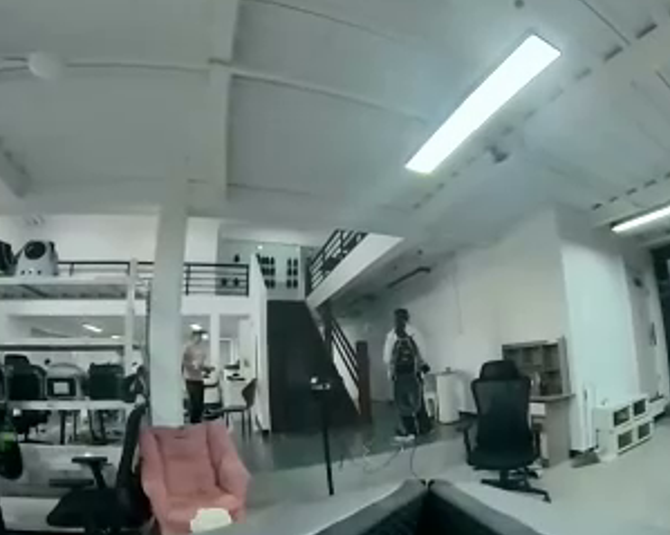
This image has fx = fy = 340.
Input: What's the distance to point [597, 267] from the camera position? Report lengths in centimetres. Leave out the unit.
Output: 330
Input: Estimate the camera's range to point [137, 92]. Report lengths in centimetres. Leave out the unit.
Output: 210
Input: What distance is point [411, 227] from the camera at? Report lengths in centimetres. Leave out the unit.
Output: 372
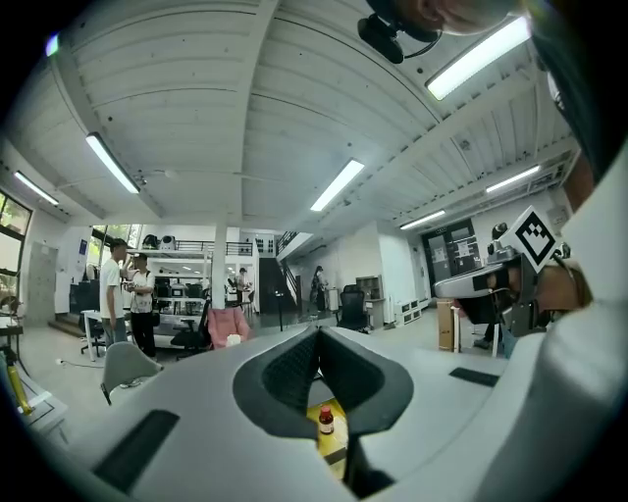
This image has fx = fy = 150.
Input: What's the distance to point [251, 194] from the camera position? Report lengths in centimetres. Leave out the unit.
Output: 255
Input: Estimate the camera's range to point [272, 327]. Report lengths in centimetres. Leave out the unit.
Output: 309
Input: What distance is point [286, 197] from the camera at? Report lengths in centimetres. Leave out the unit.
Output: 277
